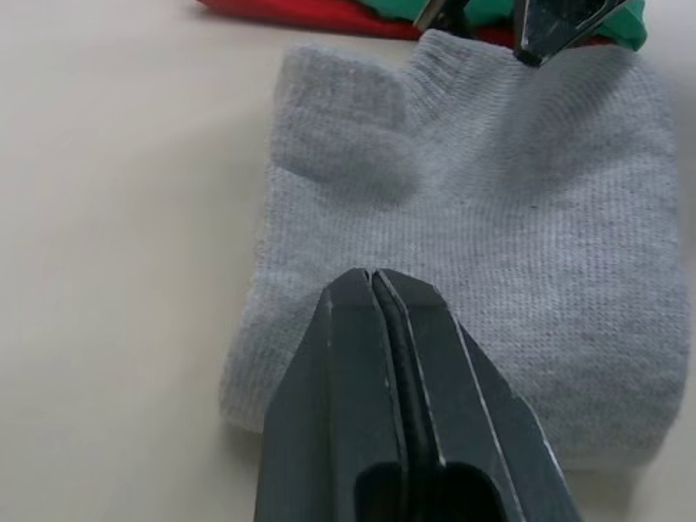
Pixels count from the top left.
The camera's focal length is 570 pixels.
Operator: How far is pixel column 439, row 274 away from pixel column 591, row 208? Measure in cm.
Robot: About 3.3 centimetres.
Operator: How far is pixel column 271, row 274 away from pixel column 294, row 132? Measure in cm.
Robot: About 3.1 centimetres.
Operator: How far is pixel column 403, row 225 away from pixel column 462, row 159? Measure in cm.
Robot: About 2.8 centimetres.
Operator: Find the depth of pixel column 439, row 274. Measure in cm.
Robot: About 11.5 centimetres.
Operator: Depth of pixel column 271, row 274 from the viewer? Measure in cm.
Robot: About 10.1 centimetres.
Operator: Please report the distance between the lens and pixel column 462, row 159. Measure in cm.
Robot: About 13.7 centimetres.
Operator: How far does the camera sit from pixel column 350, row 139? Measure in cm.
Robot: About 11.7 centimetres.
Operator: Estimate the distance between the camera and pixel column 294, row 132. Measure in cm.
Robot: About 11.2 centimetres.
